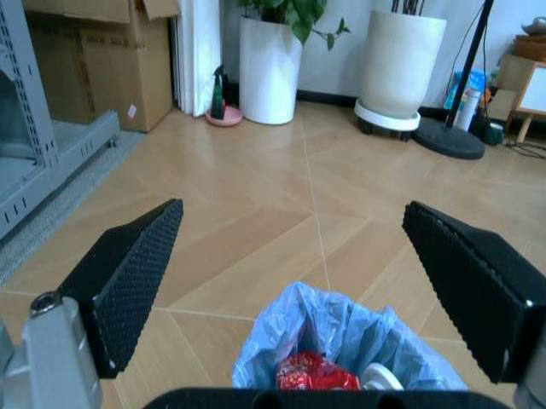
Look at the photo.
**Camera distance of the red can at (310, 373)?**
32.8 centimeters

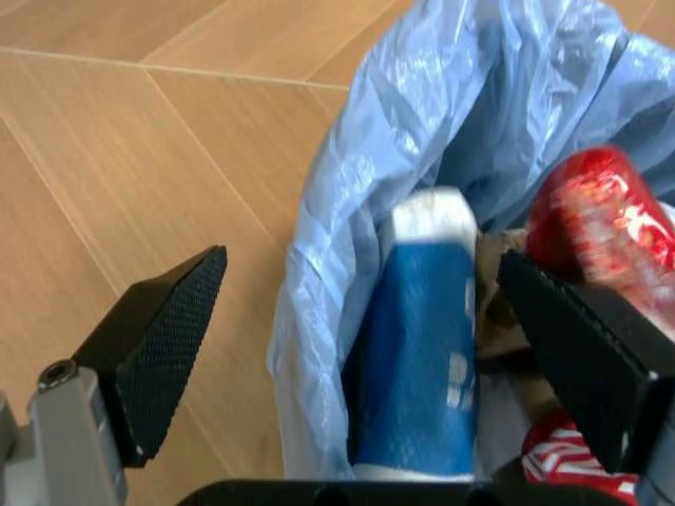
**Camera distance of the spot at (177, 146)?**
38.8 centimeters

